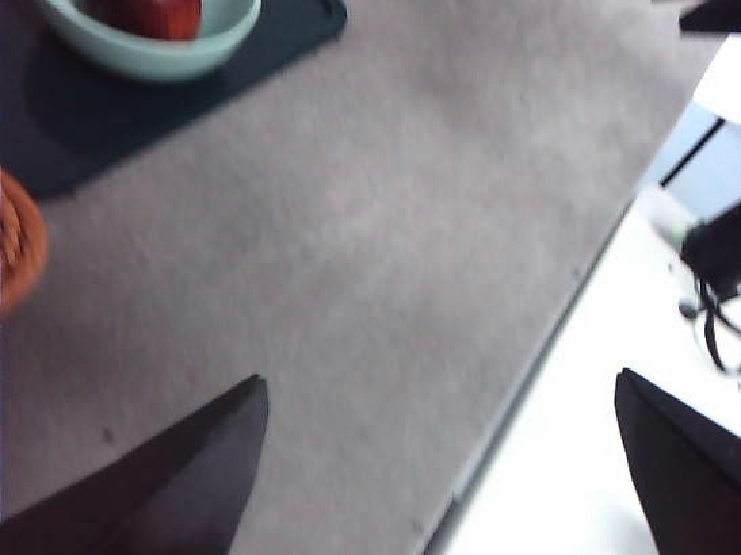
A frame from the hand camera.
| distance from fingertips to the wicker basket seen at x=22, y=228 | 20.9 centimeters. |
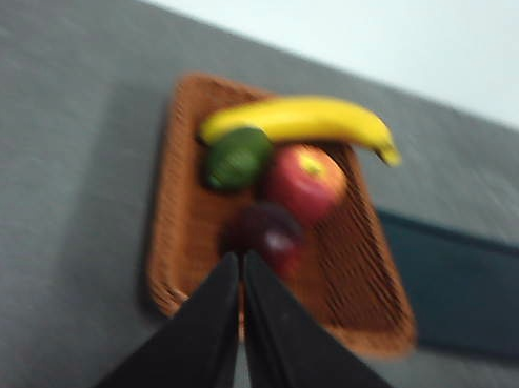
| distance from fingertips to the wicker basket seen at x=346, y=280 | 30.1 centimeters. |
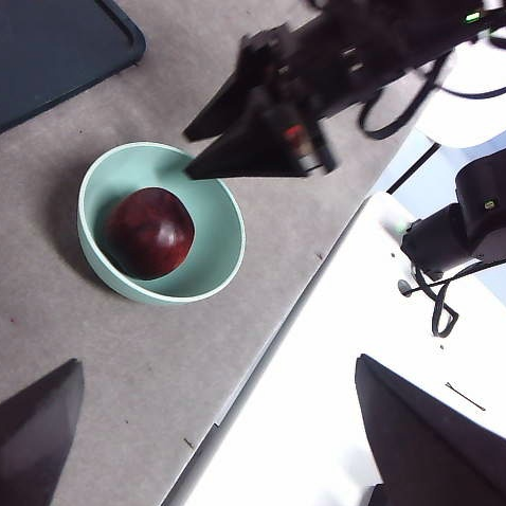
| distance from fingertips to the mint-green bowl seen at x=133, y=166 | 26.3 centimeters. |
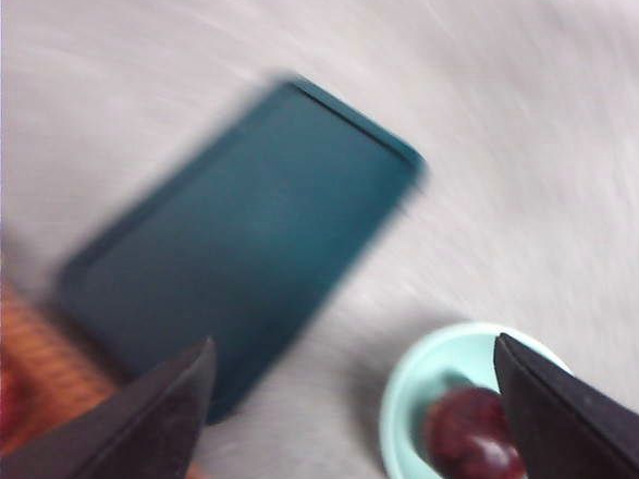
| distance from fingertips to the mint-green bowl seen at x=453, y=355 | 24.0 centimeters. |
